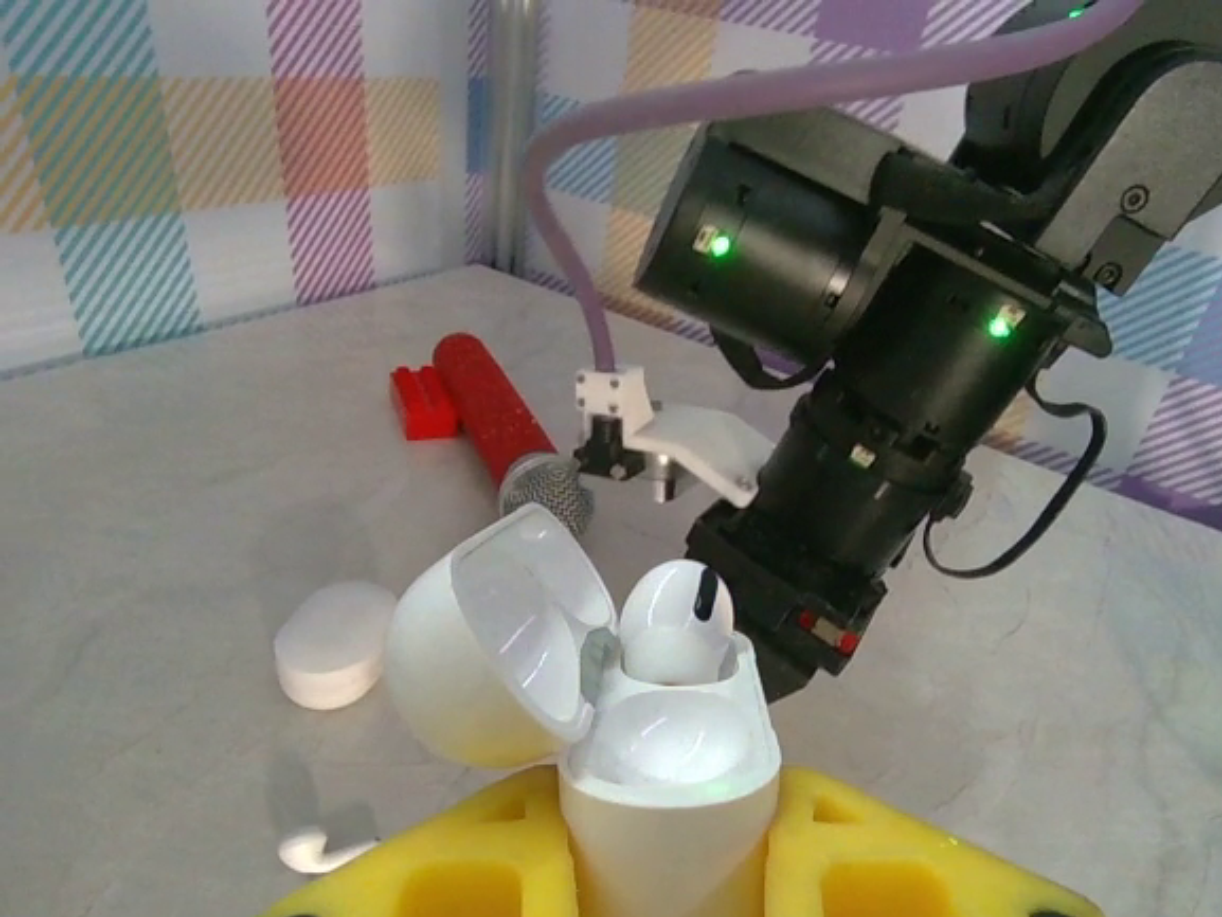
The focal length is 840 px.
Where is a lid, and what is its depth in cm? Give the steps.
Position in the image: (492, 625)
Opposite edges: (444, 560), (567, 745)
Size in the image = sqrt((567 - 444)^2 + (745 - 560)^2) = 222 px
Real size ≈ 1.9 cm
Depth = focal length * real size / size in the image = 840 * 1.9 / 222 = 7.2 cm
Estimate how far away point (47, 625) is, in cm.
34.7
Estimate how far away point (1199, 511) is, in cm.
66.3
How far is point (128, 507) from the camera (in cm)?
42.2
